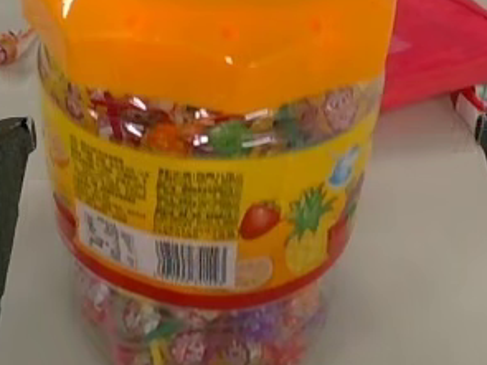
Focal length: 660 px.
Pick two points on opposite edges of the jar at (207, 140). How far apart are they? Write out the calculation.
Real size ≈ 13.2 cm
Opposite edges: (49, 166), (378, 113)
Size in pixels = sqrt((378 - 49)^2 + (166 - 113)^2) = 333 px
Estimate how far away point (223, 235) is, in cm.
24.3
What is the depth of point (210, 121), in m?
0.214
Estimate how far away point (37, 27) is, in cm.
24.1
